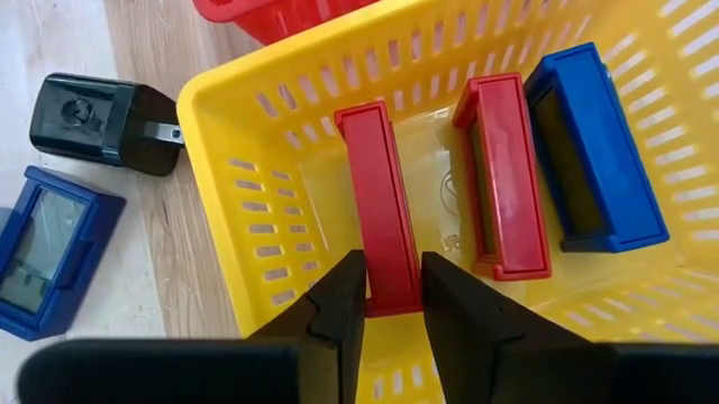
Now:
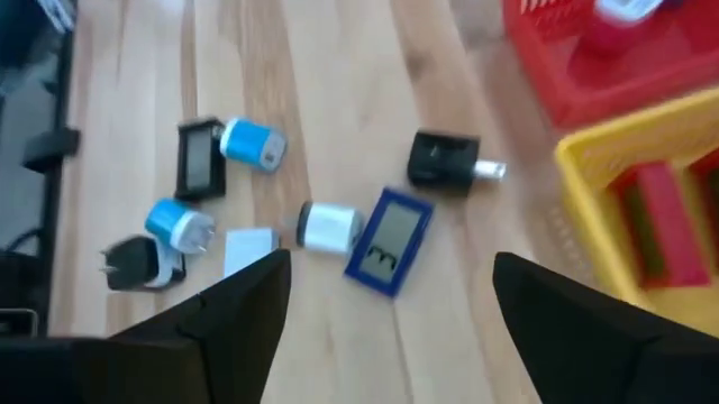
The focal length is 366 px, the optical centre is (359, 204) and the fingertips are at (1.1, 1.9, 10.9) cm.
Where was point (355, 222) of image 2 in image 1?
out of view
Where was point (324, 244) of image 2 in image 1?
out of view
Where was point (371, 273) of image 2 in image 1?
[14, 301]
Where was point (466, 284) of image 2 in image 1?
[163, 303]
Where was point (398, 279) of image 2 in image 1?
[48, 308]
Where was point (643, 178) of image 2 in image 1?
[348, 138]
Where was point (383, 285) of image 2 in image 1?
[28, 319]
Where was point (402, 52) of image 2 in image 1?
out of view
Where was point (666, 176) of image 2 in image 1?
[381, 133]
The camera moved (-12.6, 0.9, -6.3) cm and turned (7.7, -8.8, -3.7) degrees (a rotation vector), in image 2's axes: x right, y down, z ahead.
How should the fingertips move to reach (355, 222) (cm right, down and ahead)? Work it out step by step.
In image 1: out of view, so can't triangulate
Depth ≈ 22.4 cm
Right of the camera = (x - centre x) · depth / focal length = (355 - 359) · 22.4 / 366 = -0.2 cm
Down from the camera = (y - centre y) · depth / focal length = (222 - 204) · 22.4 / 366 = 1.1 cm
From the fingertips = (right, down, depth) - fingertips = (-0.2, 1.1, 22.4) - (1.1, 1.9, 10.9) = (-1.3, -0.8, 11.5) cm
Between the fingers? no
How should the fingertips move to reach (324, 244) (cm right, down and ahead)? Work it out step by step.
In image 1: out of view, so can't triangulate
Depth ≈ 22.0 cm
Right of the camera = (x - centre x) · depth / focal length = (324 - 359) · 22.0 / 366 = -2.1 cm
Down from the camera = (y - centre y) · depth / focal length = (244 - 204) · 22.0 / 366 = 2.4 cm
From the fingertips = (right, down, depth) - fingertips = (-2.1, 2.4, 22.0) - (1.1, 1.9, 10.9) = (-3.2, 0.5, 11.1) cm
Between the fingers? no
